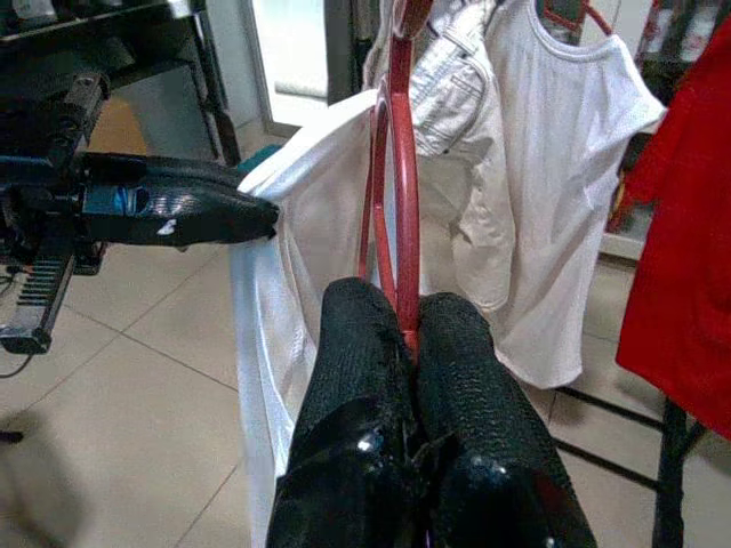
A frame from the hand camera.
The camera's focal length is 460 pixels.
**Distance from pixel (483, 54) to pixel (208, 488) (mm)?**
Around 898mm.

**Is pixel (208, 488) further away from the camera than pixel (580, 191)?**
Yes.

**Check whether the distance from the camera to pixel (484, 70) is below 1000mm.**
Yes.

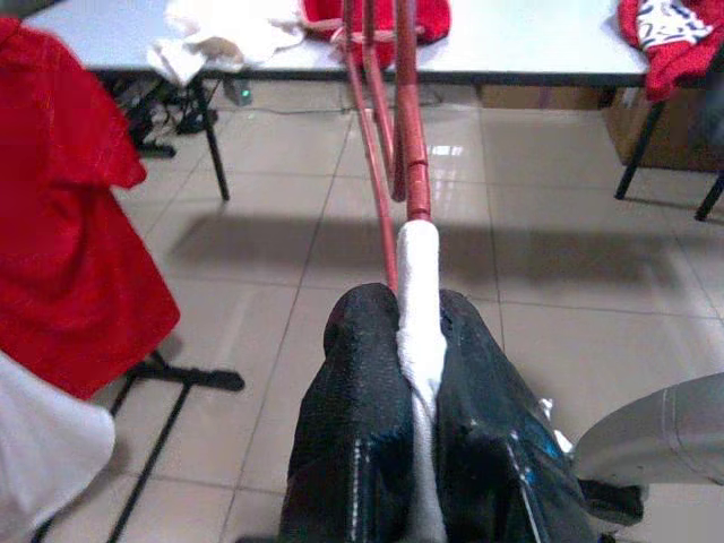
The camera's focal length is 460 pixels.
**Distance from pixel (117, 144) to pixel (580, 462) (mm)?**
Around 760mm.

**Is pixel (412, 522) further away from the camera than pixel (580, 462)?**
No.

**Check whether the distance from the camera to pixel (117, 144) is below 940mm.**
Yes.

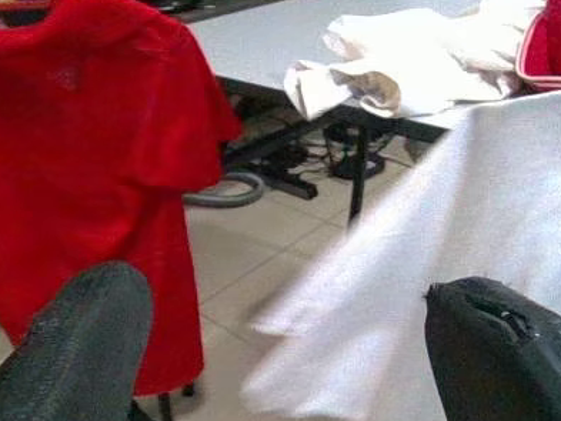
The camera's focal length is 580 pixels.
**Distance from pixel (416, 47) to pixel (94, 154) (mm)?**
Around 366mm.

**Is pixel (32, 70) further away from the camera than pixel (470, 224)?**
Yes.

**Check whether the distance from the camera to pixel (94, 154) is below 2000mm.**
Yes.

